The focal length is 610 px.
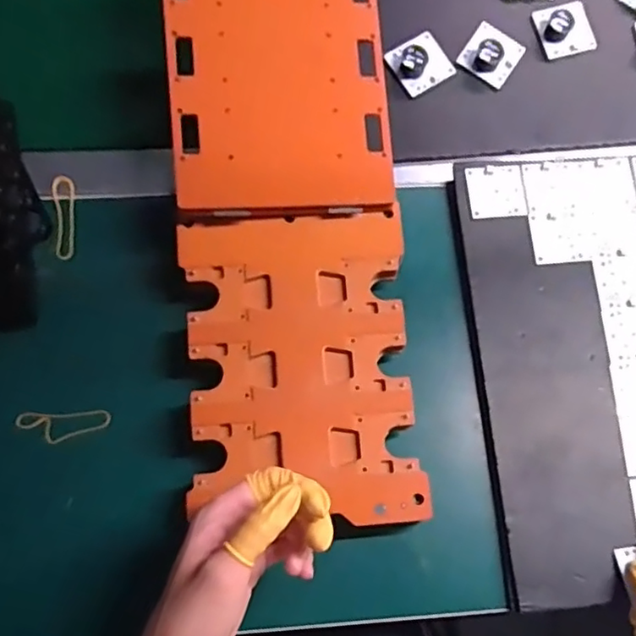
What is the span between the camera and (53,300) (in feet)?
1.60

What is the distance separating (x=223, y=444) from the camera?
1.393ft

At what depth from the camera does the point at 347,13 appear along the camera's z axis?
0.51 metres

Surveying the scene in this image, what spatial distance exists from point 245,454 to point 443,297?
20.0 centimetres

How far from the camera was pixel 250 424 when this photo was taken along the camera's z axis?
16.93 inches

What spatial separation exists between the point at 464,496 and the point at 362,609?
0.11 m

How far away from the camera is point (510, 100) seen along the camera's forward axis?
561 millimetres

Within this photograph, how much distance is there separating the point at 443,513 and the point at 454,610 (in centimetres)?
7.1

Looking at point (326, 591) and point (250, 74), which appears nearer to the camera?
point (326, 591)

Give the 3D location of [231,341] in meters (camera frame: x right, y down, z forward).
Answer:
(-0.063, 0.021, 0.452)

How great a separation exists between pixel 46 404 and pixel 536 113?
0.48 m

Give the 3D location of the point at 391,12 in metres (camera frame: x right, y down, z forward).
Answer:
(0.064, -0.248, 0.562)

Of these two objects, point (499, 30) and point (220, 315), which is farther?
point (499, 30)

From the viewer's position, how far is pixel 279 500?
0.31 meters

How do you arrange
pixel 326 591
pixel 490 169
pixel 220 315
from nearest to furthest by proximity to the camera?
pixel 326 591 → pixel 220 315 → pixel 490 169

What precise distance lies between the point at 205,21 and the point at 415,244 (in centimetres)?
22.2

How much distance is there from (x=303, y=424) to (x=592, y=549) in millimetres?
236

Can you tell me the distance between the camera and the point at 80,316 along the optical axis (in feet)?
1.60

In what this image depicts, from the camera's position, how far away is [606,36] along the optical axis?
0.56 meters

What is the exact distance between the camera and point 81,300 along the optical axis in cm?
48.9

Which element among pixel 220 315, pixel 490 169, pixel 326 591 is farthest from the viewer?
pixel 490 169

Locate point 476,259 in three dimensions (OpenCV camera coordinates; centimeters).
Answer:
(12.9, -4.3, 49.9)

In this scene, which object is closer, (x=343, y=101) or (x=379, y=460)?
(x=379, y=460)
